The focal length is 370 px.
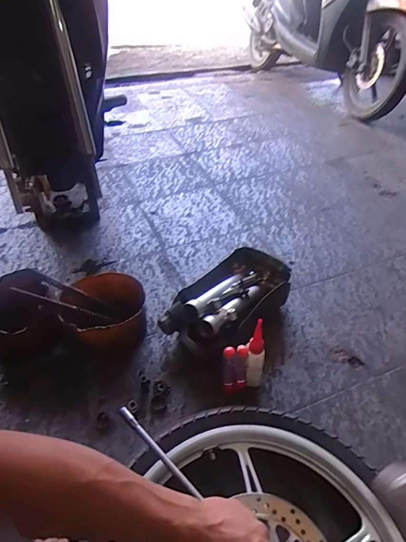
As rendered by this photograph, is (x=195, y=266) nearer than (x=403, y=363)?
No

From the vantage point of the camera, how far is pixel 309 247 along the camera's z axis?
3.693 feet

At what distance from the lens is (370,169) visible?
145.0cm

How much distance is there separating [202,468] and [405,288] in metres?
0.719

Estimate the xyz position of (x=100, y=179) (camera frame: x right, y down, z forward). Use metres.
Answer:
(-0.386, -0.345, 1.391)

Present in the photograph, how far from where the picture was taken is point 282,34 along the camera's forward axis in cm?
214.7

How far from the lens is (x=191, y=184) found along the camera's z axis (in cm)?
138.9

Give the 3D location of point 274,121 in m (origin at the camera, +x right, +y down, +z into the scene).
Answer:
(0.353, -0.737, 1.821)

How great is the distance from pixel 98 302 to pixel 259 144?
111.8cm

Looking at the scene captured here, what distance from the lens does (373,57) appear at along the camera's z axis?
164.6cm

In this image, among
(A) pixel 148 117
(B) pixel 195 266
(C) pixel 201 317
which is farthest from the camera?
(A) pixel 148 117

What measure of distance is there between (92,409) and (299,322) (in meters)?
0.518

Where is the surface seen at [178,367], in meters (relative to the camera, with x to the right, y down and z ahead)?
(-0.053, 0.214, 0.815)

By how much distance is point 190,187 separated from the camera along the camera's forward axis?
137.4cm

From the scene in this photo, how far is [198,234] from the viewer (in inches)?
46.07

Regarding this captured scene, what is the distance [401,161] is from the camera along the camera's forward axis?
1.489 metres

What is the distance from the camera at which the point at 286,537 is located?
52.9 centimetres

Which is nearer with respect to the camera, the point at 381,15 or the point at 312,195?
the point at 312,195

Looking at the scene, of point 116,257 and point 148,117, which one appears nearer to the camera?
point 116,257

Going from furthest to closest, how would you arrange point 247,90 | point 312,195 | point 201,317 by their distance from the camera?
1. point 247,90
2. point 312,195
3. point 201,317

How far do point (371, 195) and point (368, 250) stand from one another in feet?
1.047

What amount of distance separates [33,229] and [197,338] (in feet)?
2.360

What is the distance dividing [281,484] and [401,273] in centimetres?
68.7
